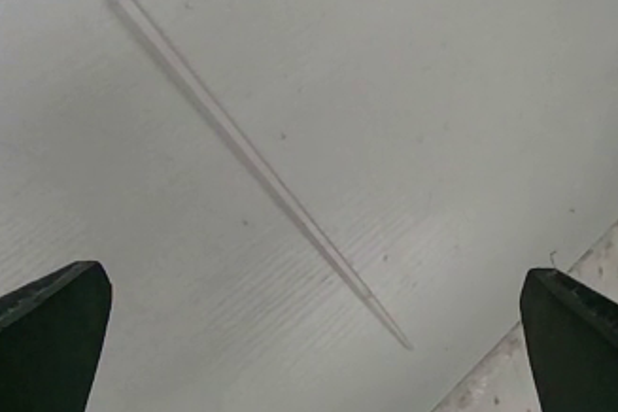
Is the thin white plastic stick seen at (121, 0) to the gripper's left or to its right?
Left
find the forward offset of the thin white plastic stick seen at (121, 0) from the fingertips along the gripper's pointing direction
134 mm
